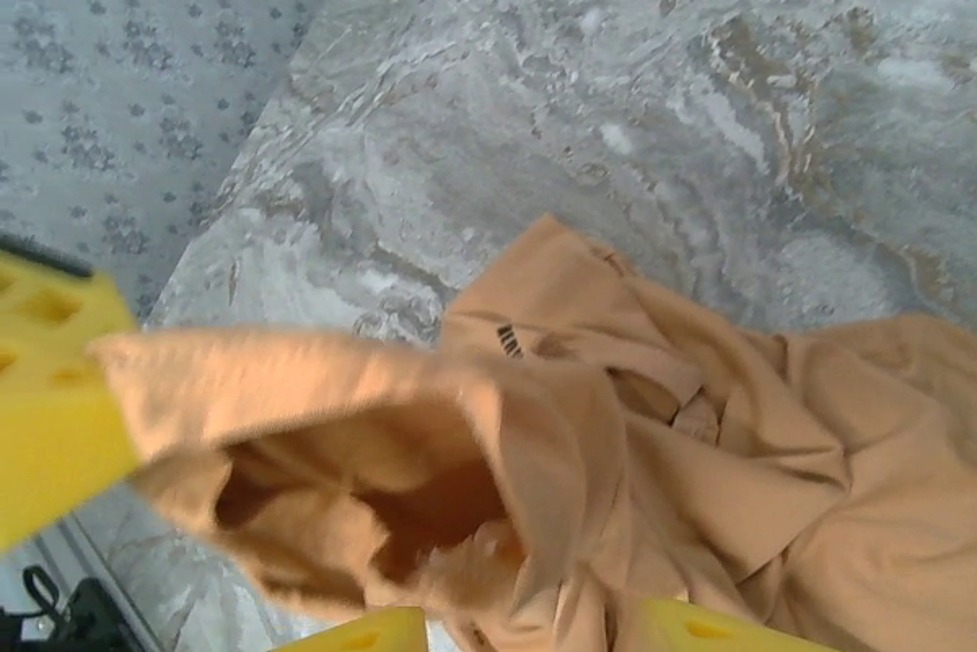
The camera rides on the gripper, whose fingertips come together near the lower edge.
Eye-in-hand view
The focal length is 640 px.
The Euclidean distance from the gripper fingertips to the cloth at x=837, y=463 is 188 millimeters.
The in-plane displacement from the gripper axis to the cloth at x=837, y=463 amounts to 118 millimeters to the right and 55 millimeters down.
